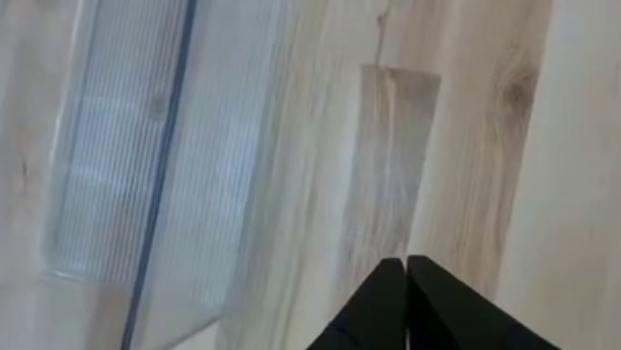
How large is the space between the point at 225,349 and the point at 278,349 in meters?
0.029

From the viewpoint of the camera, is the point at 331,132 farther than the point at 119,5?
No

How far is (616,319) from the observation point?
215mm

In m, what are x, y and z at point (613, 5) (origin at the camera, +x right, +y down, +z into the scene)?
(0.135, -0.075, 0.227)

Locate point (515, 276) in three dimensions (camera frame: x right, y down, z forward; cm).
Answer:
(9.2, 4.6, 23.1)

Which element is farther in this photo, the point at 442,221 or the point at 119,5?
the point at 119,5

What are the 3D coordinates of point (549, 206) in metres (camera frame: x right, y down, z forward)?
(0.106, 0.014, 0.228)

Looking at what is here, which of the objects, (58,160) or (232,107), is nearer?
(232,107)

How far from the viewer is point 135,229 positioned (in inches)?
11.81

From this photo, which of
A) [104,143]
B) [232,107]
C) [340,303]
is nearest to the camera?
[340,303]

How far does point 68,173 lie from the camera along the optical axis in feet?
1.046

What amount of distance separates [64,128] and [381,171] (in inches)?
7.52

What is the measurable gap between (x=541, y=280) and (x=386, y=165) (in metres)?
0.088

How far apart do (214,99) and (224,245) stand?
0.256 feet

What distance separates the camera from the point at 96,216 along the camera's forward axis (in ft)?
1.016

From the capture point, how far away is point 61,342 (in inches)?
12.21

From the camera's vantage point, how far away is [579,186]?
22.5 cm

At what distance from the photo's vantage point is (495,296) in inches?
9.17

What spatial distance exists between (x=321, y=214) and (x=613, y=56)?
0.499 feet

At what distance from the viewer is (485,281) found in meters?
0.235

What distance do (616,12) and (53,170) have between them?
1.014 ft

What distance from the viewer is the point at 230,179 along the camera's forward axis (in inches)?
11.14

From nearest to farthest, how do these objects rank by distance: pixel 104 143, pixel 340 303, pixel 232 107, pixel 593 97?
pixel 593 97 < pixel 340 303 < pixel 232 107 < pixel 104 143
